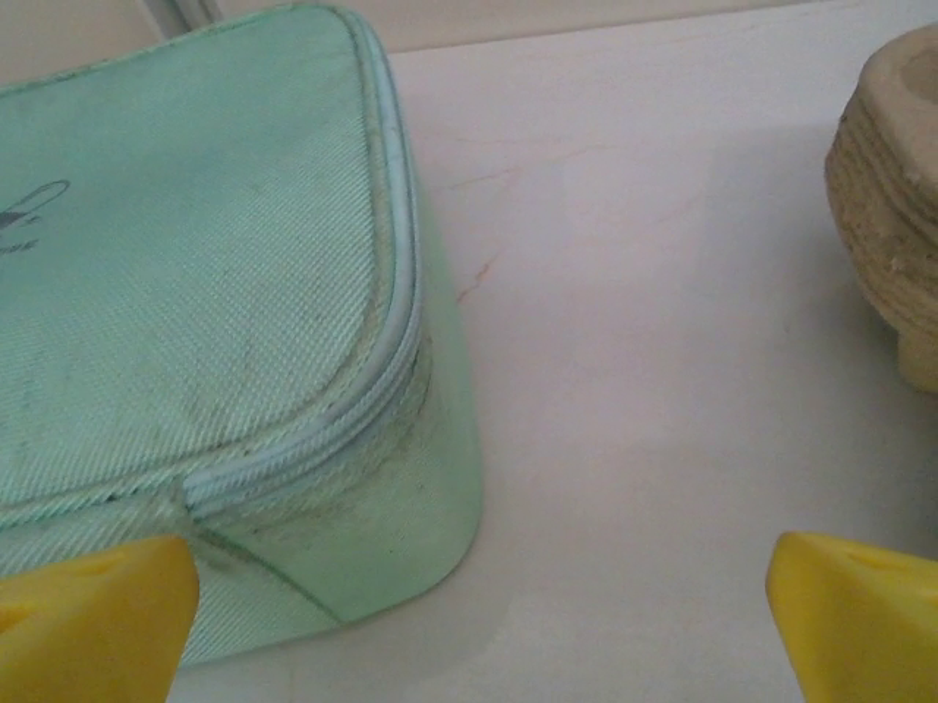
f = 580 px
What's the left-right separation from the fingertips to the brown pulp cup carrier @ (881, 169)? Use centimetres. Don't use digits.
Ten centimetres right

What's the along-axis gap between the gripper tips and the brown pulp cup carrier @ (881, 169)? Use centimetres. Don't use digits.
Eight centimetres

